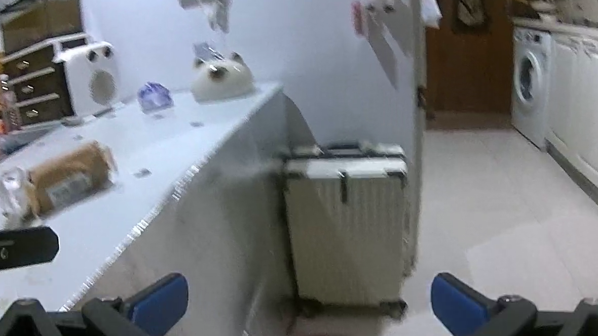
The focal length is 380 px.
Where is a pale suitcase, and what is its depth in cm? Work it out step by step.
Position in the image: (347, 198)
Edge pixels: (289, 232), (405, 231)
Apparent size = √((405 - 289)² + (232 - 231)²) = 116 px
True size ≈ 33.5 cm
Distance from the camera = focal length · true size / apparent size = 380 · 33.5 / 116 = 109.7 cm
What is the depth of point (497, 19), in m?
2.667
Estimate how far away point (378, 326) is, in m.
1.171
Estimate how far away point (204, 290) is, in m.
0.569
